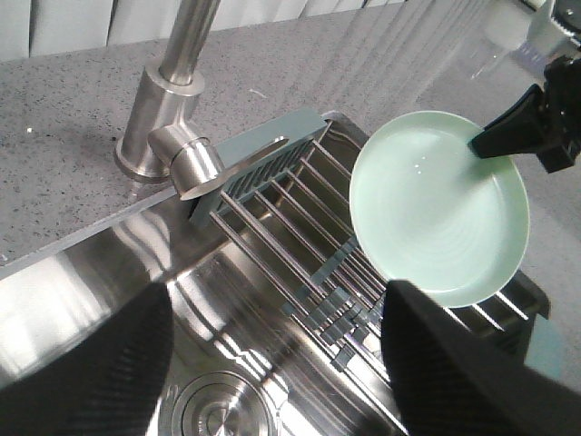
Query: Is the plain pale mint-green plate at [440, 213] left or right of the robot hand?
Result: Right for the plain pale mint-green plate at [440, 213].
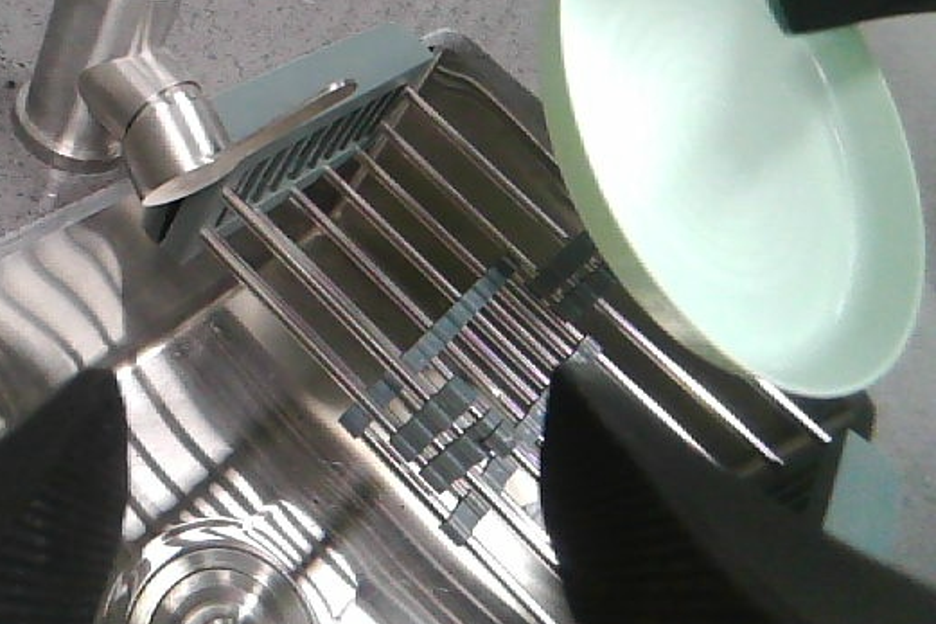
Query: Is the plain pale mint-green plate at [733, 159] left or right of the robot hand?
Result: Right for the plain pale mint-green plate at [733, 159].
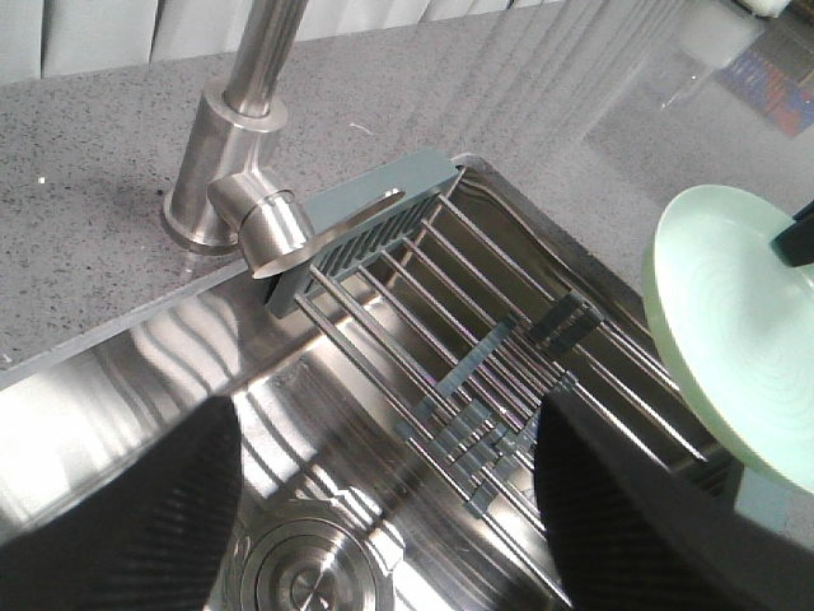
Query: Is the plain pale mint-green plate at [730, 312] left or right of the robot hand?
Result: Right for the plain pale mint-green plate at [730, 312].
